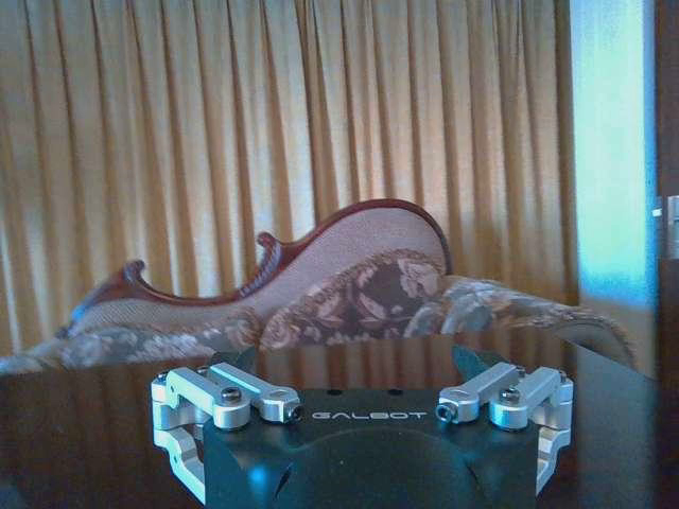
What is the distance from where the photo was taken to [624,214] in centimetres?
174.6

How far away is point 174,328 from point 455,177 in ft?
5.71

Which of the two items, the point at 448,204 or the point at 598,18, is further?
the point at 448,204

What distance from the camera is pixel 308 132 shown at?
89.59 inches

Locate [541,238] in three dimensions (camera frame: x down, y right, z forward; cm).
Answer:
(-11.2, 125.3, 250.0)

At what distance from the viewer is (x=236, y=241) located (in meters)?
2.32

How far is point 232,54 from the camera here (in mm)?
2247

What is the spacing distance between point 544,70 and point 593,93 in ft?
2.13

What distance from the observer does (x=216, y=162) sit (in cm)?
228.1

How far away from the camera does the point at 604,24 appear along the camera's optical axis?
5.859ft

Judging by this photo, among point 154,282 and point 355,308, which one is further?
point 154,282

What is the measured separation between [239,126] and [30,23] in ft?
3.86

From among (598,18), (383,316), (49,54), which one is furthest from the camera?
(49,54)

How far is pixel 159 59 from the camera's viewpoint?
2212 millimetres

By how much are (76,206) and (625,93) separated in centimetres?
268.7

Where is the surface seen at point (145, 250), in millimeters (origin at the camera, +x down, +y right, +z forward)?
(-31, -1042, 2279)

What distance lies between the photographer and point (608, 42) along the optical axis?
5.812 feet

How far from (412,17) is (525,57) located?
718mm

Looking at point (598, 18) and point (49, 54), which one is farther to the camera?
point (49, 54)

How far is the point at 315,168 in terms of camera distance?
231.4cm

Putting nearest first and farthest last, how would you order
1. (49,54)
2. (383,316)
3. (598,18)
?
(383,316), (598,18), (49,54)

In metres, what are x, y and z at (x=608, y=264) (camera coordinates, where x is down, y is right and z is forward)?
(0.037, 1.240, 1.863)

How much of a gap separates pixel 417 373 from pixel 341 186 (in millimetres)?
1942
